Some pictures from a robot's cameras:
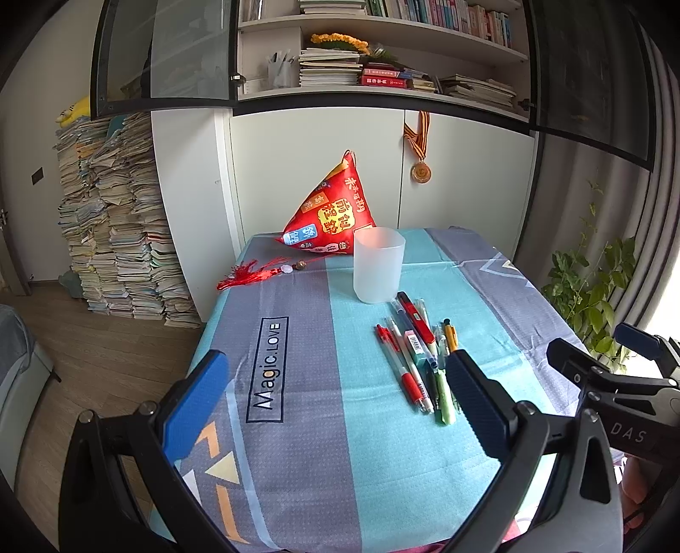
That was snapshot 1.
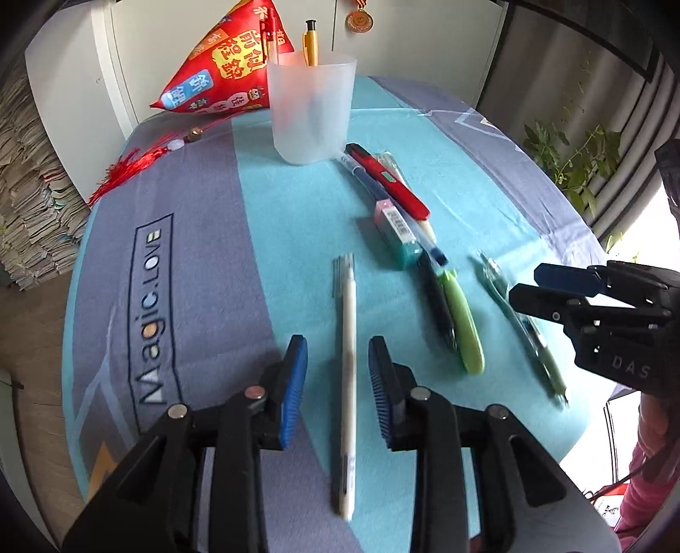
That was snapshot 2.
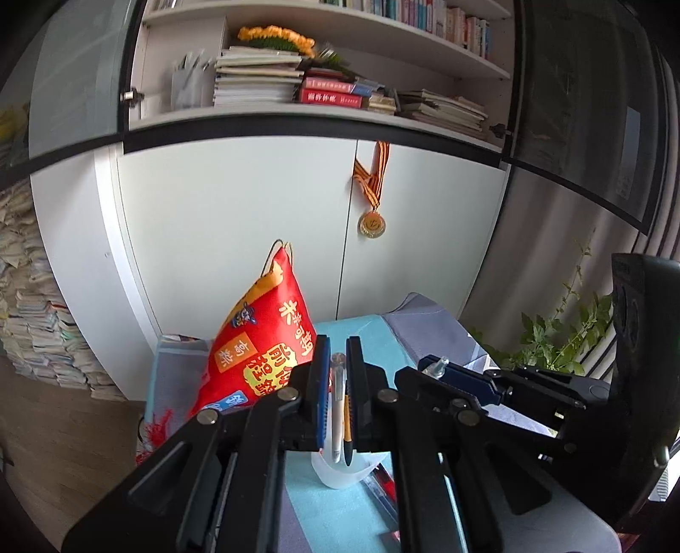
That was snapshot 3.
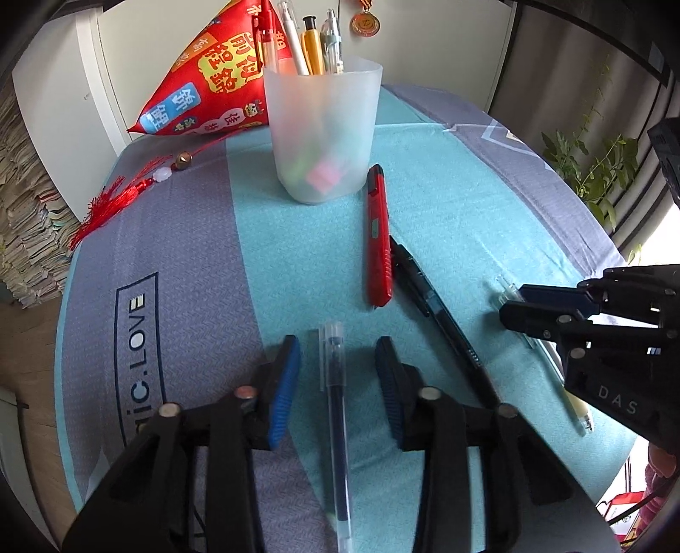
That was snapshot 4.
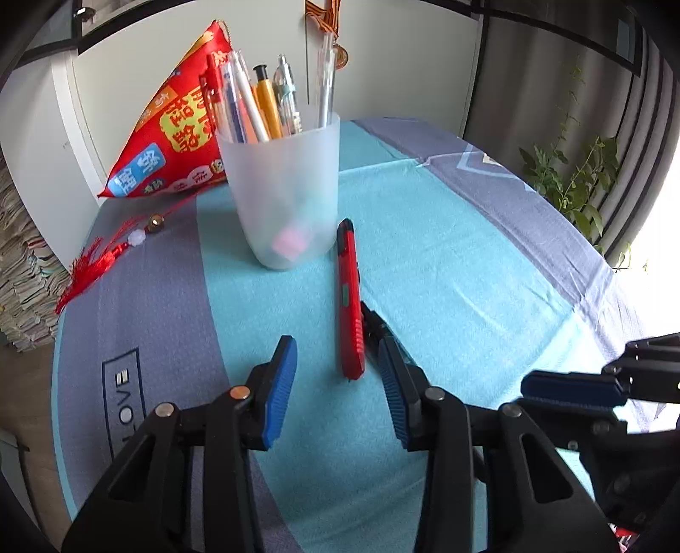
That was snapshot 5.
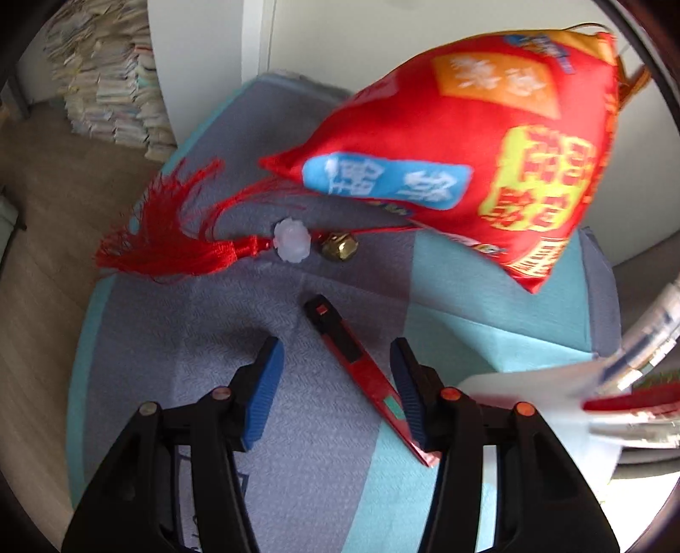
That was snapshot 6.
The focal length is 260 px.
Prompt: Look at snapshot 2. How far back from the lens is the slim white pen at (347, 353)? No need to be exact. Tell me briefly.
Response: Somewhere near 14cm.

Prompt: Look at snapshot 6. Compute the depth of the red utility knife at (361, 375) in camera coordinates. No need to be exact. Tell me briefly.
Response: Around 13cm.

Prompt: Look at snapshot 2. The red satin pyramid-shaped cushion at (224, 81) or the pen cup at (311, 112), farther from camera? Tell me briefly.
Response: The red satin pyramid-shaped cushion is further.

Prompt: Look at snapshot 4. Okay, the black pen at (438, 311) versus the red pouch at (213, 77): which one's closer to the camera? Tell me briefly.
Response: The black pen.

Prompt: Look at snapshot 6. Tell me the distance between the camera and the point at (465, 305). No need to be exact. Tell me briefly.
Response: That's 15cm.

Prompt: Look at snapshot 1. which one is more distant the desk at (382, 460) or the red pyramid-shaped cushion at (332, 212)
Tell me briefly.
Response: It's the red pyramid-shaped cushion.

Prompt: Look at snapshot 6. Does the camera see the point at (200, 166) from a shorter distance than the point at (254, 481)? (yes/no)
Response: no

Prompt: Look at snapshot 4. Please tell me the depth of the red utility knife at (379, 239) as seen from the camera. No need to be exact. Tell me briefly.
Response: It's about 15cm away.

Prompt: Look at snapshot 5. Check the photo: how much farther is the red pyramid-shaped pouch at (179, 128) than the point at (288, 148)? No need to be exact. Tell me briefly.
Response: About 5cm.

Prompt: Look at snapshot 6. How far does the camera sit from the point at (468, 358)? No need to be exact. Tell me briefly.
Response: That's 14cm.

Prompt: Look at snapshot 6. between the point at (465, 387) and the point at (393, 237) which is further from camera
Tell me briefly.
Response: The point at (393, 237), it's more distant.

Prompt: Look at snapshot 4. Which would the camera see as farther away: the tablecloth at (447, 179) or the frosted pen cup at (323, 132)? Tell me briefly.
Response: I think the tablecloth.

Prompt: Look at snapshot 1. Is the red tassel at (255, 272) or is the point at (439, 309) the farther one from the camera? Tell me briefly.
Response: Farther: the red tassel at (255, 272)

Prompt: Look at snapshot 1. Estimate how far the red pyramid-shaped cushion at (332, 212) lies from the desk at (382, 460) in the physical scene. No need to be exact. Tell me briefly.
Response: approx 37cm

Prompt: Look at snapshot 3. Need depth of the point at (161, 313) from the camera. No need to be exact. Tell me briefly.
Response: About 56cm from the camera.

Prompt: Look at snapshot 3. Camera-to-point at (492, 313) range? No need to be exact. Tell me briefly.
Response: Somewhere near 86cm.

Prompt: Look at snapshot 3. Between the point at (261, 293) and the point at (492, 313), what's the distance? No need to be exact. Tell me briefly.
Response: 88cm

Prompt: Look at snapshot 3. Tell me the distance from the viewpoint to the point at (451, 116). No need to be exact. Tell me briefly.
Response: 64cm, roughly.

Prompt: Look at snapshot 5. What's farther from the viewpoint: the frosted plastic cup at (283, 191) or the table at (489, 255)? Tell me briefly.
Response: The more distant is the table.

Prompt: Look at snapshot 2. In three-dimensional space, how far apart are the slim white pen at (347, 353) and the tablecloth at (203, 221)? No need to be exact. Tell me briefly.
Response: Around 14cm, point to point.

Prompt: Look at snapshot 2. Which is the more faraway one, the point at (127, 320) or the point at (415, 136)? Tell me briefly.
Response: The point at (415, 136) is further.

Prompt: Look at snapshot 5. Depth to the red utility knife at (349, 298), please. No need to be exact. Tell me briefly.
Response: 15cm or so.

